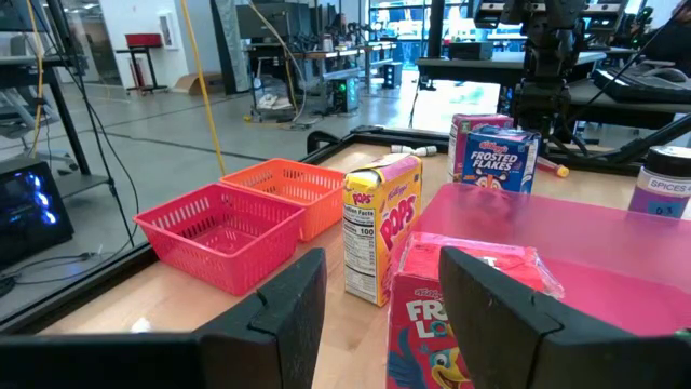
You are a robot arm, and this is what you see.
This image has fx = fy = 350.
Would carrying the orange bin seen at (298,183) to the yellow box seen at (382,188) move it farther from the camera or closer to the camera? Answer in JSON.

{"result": "closer"}

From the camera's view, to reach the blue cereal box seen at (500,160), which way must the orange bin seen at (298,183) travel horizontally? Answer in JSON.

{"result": "right"}

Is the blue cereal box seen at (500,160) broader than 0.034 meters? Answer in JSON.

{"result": true}

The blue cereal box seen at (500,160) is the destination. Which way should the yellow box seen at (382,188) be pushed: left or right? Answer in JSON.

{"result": "right"}

